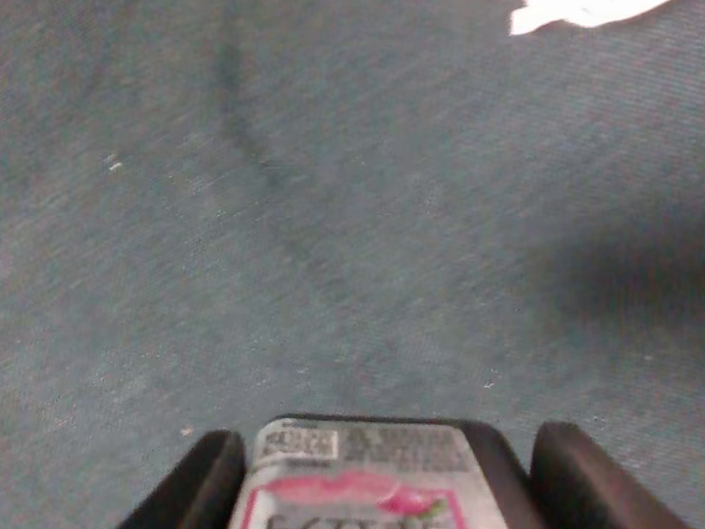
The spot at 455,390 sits 30.7 centimetres from the camera.
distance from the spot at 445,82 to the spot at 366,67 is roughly 2.8 centimetres
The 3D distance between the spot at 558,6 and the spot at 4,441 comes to 26.7 centimetres.
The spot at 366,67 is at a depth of 28.8 centimetres.
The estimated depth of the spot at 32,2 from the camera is 29.6 centimetres.
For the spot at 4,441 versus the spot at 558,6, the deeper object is the spot at 4,441.
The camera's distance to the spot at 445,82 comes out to 28.6 centimetres.
